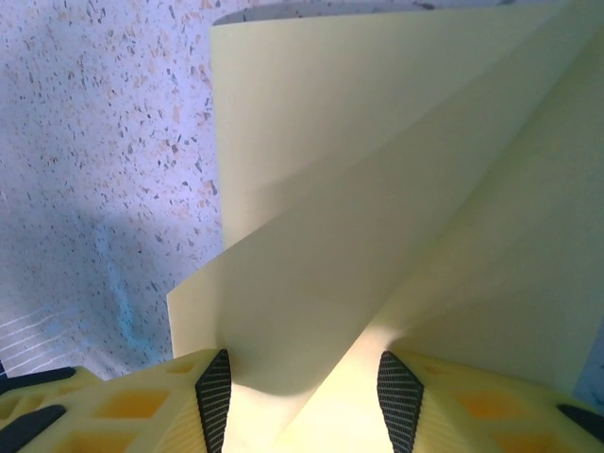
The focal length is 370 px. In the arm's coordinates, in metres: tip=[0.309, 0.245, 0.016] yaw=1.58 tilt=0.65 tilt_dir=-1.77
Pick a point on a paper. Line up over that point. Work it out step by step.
Paper: at (377, 189)
Where the gripper would land: (309, 367)
Gap right in the image ≈ 0.013 m
Gap up in the image ≈ 0.046 m
Image right, in the arm's axes = (cos(yaw), sin(yaw)) = (cos(1.58), sin(1.58)) = (-0.009, 1.000)
Image up, in the arm's axes = (-sin(yaw), cos(yaw)) = (-1.000, -0.009)
Move = gap right × image right + gap up × image up = 0.013 × (-0.009, 1.000) + 0.046 × (-1.000, -0.009) = (-0.046, 0.013) m
Goal = tip + move = (0.309, 0.245) + (-0.046, 0.013) = (0.263, 0.258) m
Distance to move = √((-0.046)² + 0.013²) = 0.048 m
Lined up to begin with (within 0.02 m)? 0.048 ≥ 0.02, so no
